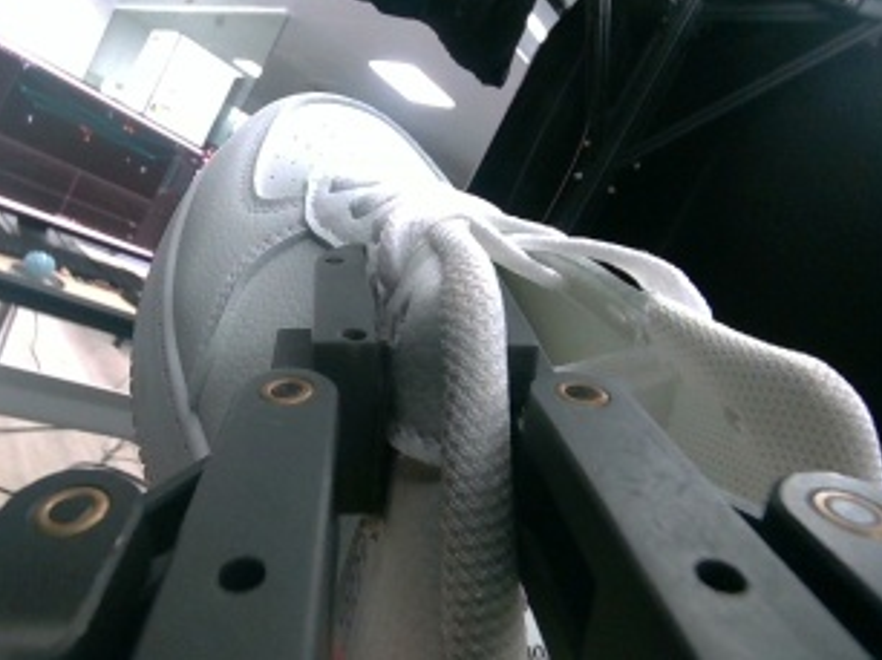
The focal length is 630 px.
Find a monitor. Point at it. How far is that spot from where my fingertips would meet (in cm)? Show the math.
Where the fingertips would meet: pixel (413, 325), depth ≈ 11.2 cm
Monitor: pixel (50, 154), depth ≈ 147.4 cm
Forward = object depth - fingertip depth = 147.4 - 11.2 = 136.2 cm
Right of the fingertips ≈ -73.7 cm
Down from the fingertips ≈ -38.2 cm
Straight-line distance = √(forward² + right² + down²) = √(136.2² + (-73.7)² + (-38.2)²) = 159.5 cm
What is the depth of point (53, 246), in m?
1.52
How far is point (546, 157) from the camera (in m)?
1.57
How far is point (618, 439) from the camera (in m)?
0.07
